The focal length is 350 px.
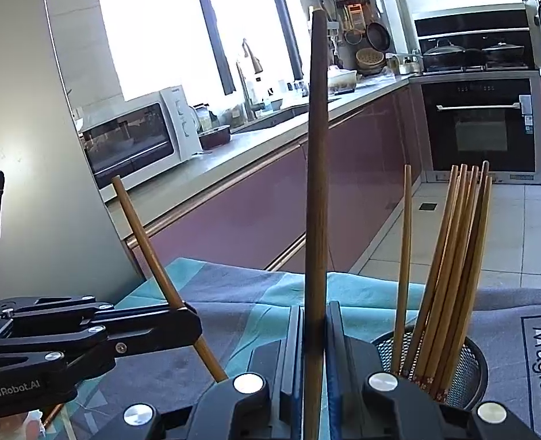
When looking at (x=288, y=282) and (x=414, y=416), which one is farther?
(x=288, y=282)

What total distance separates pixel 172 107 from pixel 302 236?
2.036 feet

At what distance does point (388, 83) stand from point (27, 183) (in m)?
1.950

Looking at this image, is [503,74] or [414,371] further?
[503,74]

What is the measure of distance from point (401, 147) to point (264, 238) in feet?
4.630

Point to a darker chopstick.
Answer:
(317, 188)

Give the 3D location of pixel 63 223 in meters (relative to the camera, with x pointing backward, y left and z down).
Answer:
(-0.539, 0.362, 0.004)

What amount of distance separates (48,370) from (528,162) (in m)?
2.505

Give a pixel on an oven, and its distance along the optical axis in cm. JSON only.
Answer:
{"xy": [478, 124], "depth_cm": 195.6}

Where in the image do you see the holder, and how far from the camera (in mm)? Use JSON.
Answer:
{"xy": [471, 372], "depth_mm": 178}

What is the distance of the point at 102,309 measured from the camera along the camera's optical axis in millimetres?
165

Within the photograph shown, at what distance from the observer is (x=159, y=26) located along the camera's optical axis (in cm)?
147.0

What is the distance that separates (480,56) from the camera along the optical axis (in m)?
1.851

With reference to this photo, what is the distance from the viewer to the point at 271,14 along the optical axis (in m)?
2.128

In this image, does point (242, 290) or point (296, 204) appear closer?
point (242, 290)

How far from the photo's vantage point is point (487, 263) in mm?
1408

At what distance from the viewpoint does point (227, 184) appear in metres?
0.964

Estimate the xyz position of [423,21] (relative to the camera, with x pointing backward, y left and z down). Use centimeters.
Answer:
(-219.0, -111.2, -152.3)

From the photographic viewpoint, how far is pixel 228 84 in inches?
72.33

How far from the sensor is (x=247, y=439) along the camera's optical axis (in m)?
0.065
